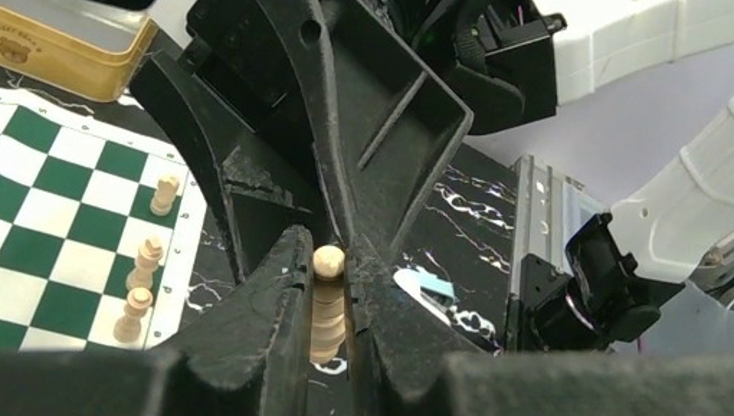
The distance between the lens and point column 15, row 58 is 51.1 cm.
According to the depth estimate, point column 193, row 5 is 22.8 cm from the camera.
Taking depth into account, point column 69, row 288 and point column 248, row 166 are 25.7 cm apart.
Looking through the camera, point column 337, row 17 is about 20.9 cm away.
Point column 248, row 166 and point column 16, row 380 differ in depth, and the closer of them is point column 16, row 380.
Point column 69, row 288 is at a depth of 42.1 cm.
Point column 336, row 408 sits 46.4 cm from the camera.
